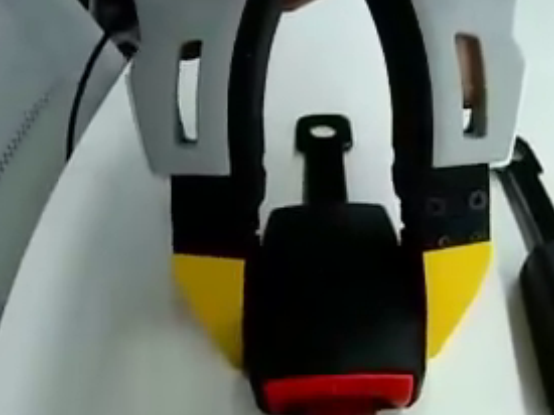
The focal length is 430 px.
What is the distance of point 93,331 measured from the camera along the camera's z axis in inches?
6.34

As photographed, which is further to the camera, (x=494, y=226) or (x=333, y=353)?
(x=494, y=226)

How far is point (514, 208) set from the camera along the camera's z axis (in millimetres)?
181

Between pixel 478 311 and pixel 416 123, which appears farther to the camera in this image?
pixel 478 311

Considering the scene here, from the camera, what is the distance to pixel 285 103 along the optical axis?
9.69 inches

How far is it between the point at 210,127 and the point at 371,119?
5.58 inches

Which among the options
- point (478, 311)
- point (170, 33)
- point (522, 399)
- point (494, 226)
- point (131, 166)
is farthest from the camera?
point (131, 166)

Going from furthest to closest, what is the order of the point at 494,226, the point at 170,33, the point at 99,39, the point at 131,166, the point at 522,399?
the point at 99,39 > the point at 131,166 > the point at 494,226 > the point at 522,399 > the point at 170,33

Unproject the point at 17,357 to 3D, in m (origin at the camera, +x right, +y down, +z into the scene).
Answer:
(-0.118, 0.059, 0.156)

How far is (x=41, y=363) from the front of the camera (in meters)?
0.153

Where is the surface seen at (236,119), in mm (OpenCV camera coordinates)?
(-11, -23, 109)

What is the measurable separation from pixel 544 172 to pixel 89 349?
236mm

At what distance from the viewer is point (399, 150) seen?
117 mm

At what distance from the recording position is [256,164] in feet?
0.381

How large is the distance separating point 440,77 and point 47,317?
0.583ft

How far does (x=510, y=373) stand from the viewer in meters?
0.131

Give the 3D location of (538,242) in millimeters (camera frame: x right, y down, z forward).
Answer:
(113, 11, 161)

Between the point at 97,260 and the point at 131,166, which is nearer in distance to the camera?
the point at 97,260

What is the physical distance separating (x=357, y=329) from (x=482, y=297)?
0.068 m

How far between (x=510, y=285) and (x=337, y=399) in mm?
91

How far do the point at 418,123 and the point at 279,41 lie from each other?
0.223 meters

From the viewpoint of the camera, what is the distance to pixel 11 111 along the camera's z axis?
9.35 inches

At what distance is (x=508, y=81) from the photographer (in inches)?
3.94
